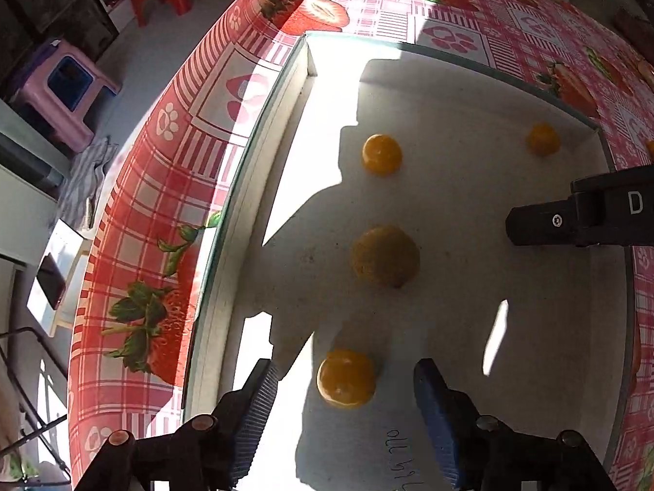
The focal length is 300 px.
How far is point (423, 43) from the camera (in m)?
0.177
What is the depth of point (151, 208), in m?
0.114
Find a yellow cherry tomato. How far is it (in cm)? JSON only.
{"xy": [346, 378], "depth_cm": 11.2}
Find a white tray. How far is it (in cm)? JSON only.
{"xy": [512, 325], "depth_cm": 13.5}
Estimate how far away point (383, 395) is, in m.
0.128
